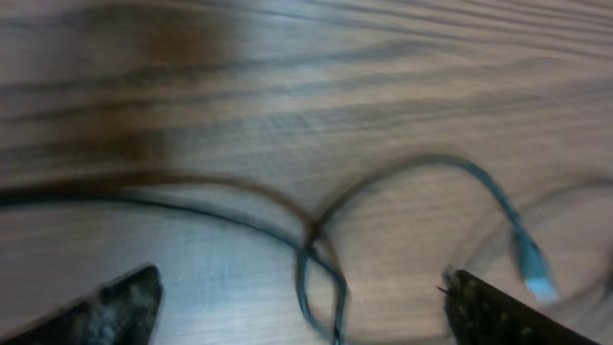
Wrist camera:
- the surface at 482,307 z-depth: 3.0 in
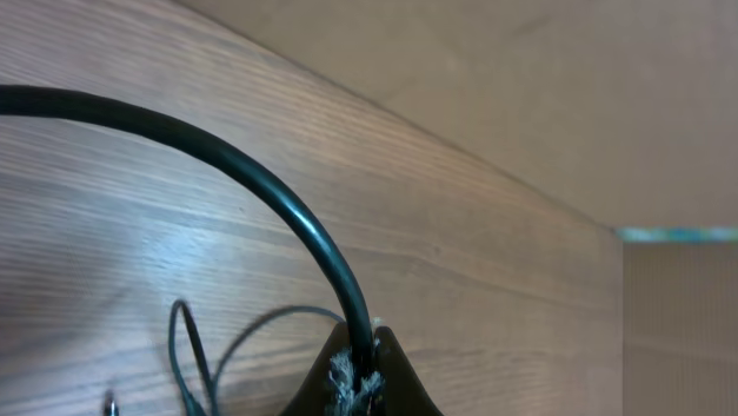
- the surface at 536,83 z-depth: 14.0 in
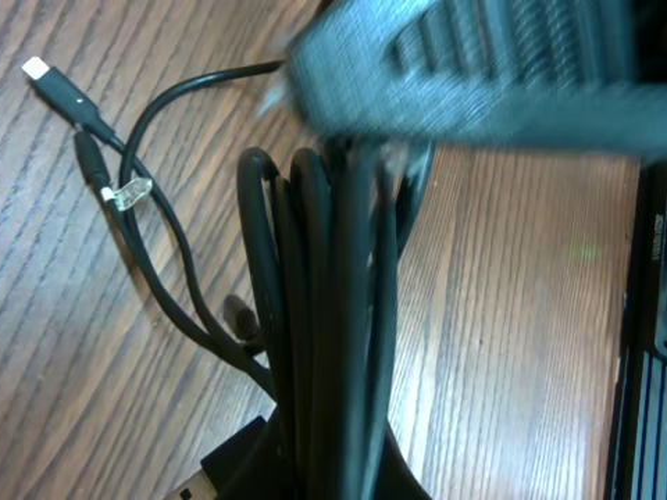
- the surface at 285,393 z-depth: 3.0 in
